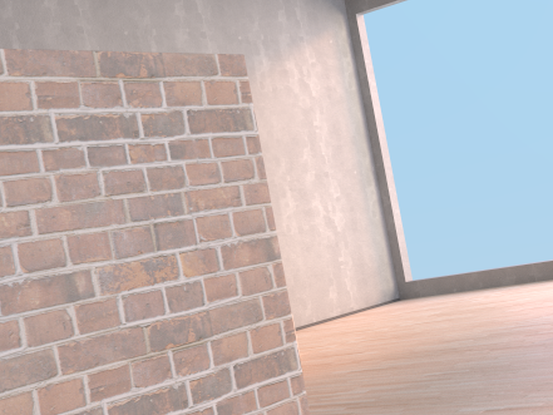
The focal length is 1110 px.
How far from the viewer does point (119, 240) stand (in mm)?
2107

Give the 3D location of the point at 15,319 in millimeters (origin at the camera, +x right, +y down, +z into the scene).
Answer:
(-430, 185, 1919)

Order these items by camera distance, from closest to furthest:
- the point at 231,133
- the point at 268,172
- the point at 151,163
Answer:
the point at 151,163
the point at 231,133
the point at 268,172

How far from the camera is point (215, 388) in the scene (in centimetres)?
222

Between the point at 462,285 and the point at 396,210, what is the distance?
2.79 feet

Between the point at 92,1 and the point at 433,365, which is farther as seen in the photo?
the point at 92,1

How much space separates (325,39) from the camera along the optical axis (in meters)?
8.72

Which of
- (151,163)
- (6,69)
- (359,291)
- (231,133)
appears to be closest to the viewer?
(6,69)

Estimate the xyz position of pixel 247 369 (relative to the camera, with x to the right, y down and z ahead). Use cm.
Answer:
(-6, 33, 230)

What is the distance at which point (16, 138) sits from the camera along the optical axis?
6.49ft

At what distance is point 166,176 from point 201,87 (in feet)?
0.74

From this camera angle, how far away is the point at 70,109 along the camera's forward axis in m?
2.07

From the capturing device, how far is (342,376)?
4.95 m

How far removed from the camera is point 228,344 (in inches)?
89.5

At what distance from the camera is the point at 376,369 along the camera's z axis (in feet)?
16.3

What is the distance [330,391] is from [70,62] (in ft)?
9.00

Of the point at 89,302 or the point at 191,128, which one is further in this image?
the point at 191,128

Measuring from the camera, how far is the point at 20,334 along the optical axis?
192 cm

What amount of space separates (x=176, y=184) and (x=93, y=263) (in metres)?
0.27

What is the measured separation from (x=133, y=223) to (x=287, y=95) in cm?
620

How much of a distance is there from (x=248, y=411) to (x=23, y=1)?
4850 mm

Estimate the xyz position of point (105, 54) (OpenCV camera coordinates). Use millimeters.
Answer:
(-319, -290, 2154)
